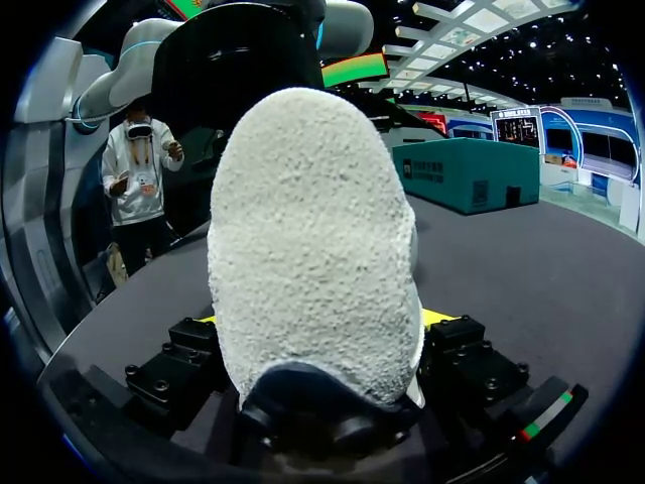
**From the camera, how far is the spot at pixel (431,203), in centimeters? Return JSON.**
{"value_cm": 43.8}

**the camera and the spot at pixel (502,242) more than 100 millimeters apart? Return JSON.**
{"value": true}

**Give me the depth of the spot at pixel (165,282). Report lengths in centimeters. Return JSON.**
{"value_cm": 23.2}

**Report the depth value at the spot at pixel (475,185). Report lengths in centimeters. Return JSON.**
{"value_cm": 31.3}

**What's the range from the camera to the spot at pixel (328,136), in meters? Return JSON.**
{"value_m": 0.054}

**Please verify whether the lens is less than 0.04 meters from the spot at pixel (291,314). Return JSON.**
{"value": false}

